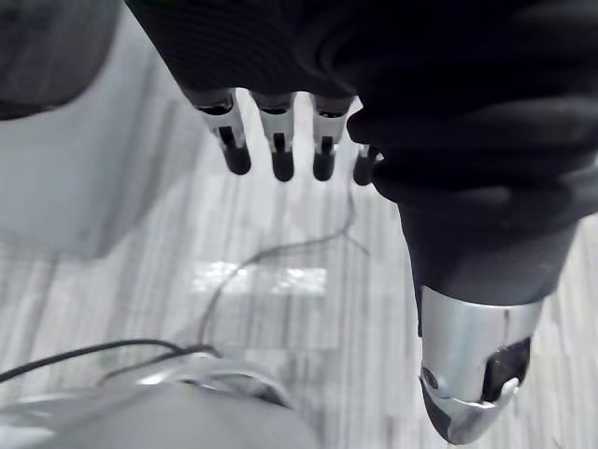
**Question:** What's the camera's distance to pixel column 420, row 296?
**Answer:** Somewhere near 10.2 cm.

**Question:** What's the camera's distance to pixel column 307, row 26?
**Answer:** Somewhere near 6.1 cm.

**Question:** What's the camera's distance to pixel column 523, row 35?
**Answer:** Somewhere near 4.6 cm.

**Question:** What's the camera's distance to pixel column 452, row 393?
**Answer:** Somewhere near 12.4 cm.

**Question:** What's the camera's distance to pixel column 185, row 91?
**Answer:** Somewhere near 10.1 cm.

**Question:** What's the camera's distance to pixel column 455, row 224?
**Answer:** Somewhere near 7.2 cm.

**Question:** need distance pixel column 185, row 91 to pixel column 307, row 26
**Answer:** Close to 6.0 cm.

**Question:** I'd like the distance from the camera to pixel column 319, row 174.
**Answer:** The depth is 18.9 cm.

